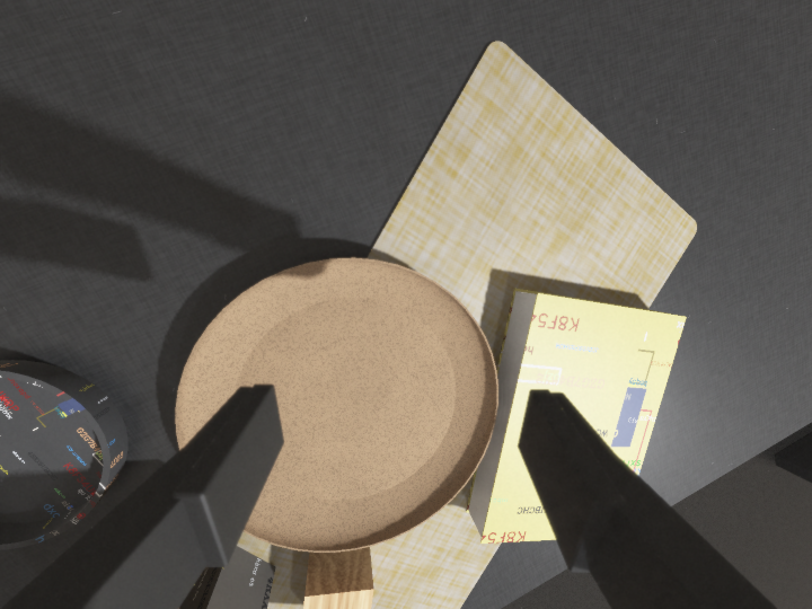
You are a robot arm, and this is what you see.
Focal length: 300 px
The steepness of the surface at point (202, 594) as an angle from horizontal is 90 deg.
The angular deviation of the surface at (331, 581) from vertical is 0 deg.
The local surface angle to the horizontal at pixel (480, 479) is 88 deg.
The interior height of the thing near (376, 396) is 1.6 cm.
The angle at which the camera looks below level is 75 deg.
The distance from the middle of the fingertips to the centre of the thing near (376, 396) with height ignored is 5.1 cm.
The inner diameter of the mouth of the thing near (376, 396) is 20.1 cm.
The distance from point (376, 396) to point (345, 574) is 12.9 cm.
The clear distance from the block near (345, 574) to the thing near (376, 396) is 1.9 cm.
